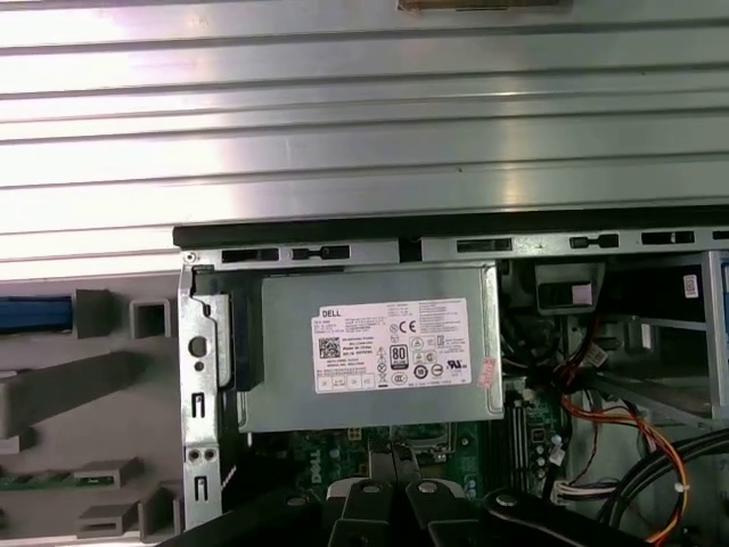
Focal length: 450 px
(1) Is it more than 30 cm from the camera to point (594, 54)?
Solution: Yes
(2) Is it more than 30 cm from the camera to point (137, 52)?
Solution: Yes
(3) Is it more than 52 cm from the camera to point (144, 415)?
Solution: No
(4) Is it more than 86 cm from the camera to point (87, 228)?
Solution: No
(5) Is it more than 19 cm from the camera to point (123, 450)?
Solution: Yes
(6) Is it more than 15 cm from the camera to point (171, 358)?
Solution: Yes
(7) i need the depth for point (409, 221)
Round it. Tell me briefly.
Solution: 21 cm, roughly.
